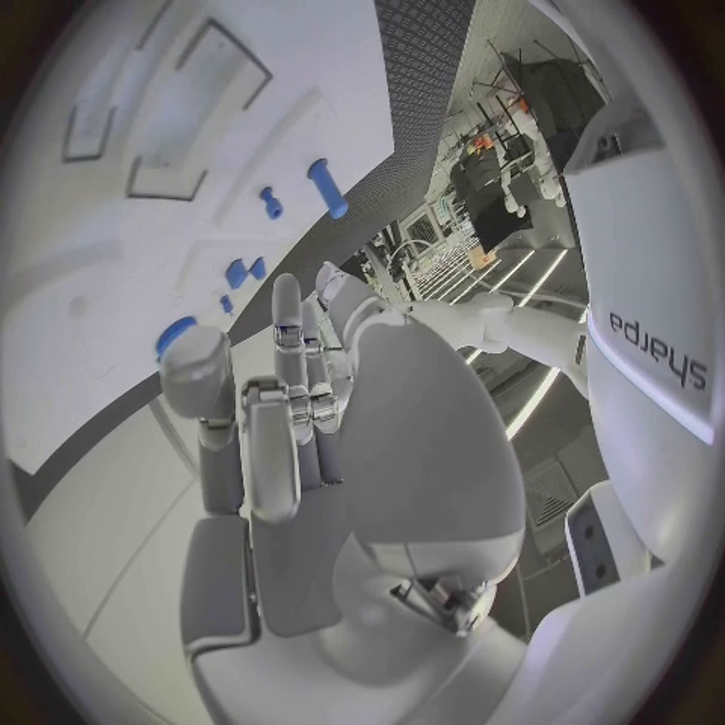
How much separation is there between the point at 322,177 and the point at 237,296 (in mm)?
202

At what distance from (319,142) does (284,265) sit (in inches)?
8.66

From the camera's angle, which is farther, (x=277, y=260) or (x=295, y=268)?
(x=295, y=268)

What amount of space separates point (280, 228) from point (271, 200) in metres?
0.075

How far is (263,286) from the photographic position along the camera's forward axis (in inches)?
13.24

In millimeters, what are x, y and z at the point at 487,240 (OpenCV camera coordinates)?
(1729, -1269, 2167)

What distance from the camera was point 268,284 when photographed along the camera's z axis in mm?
346

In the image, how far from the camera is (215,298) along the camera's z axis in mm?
221

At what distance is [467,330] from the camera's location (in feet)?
1.322

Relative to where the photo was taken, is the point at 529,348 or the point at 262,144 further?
the point at 529,348

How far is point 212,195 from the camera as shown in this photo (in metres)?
0.098

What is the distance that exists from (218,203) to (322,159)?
92 mm

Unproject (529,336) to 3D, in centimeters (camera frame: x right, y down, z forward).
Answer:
(38.1, -4.5, 34.9)

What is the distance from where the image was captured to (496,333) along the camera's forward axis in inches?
15.67

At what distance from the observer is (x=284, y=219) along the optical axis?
194mm

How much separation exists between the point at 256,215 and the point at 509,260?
413.9cm

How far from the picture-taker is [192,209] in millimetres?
94

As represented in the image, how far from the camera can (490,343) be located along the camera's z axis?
41.6cm

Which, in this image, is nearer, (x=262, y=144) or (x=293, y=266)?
(x=262, y=144)

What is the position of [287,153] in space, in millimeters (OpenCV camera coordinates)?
(-49, -120, 113)

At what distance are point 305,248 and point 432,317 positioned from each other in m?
0.262

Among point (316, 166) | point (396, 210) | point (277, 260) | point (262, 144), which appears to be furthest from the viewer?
point (396, 210)

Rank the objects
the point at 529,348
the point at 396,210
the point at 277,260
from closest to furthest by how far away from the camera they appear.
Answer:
the point at 277,260 < the point at 529,348 < the point at 396,210
